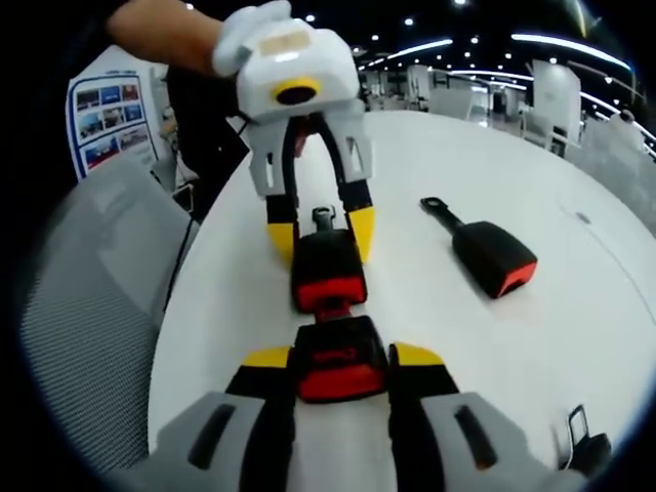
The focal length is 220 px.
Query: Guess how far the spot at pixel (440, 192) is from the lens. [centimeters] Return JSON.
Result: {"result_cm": 27.1}
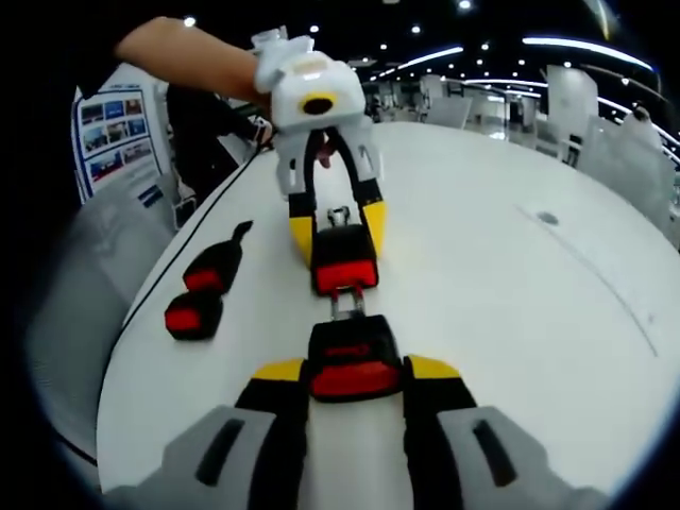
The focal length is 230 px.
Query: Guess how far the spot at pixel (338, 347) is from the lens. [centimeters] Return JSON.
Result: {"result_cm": 10.9}
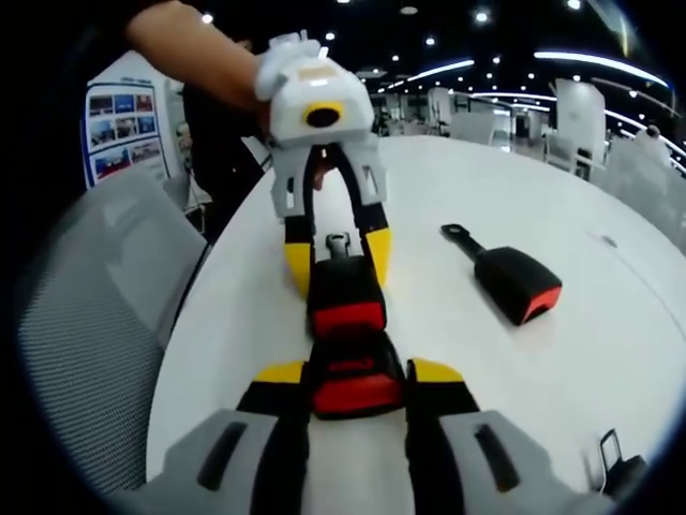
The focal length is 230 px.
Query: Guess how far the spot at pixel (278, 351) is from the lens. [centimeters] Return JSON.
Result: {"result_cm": 15.0}
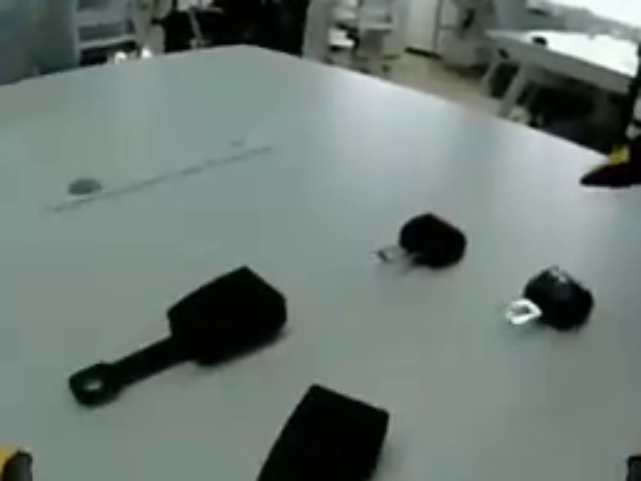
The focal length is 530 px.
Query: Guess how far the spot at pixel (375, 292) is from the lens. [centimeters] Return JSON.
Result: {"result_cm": 42.2}
